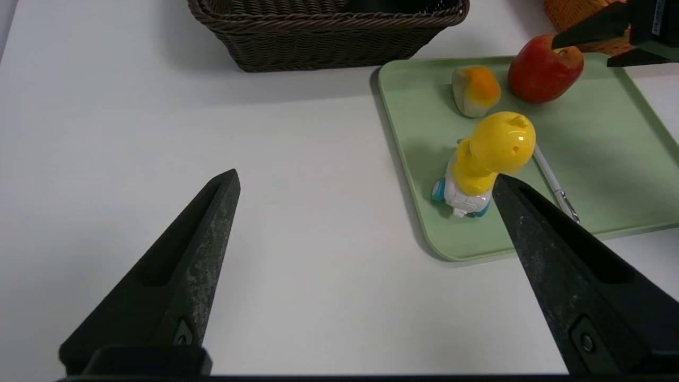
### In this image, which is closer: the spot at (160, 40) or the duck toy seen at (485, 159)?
the duck toy seen at (485, 159)

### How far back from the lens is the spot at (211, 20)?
0.315 m

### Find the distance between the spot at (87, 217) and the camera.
0.322 m

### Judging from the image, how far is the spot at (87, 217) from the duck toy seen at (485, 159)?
0.370 m

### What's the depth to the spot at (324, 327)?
0.306 m

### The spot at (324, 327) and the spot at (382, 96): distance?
0.274 m

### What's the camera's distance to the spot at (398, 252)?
0.344 m

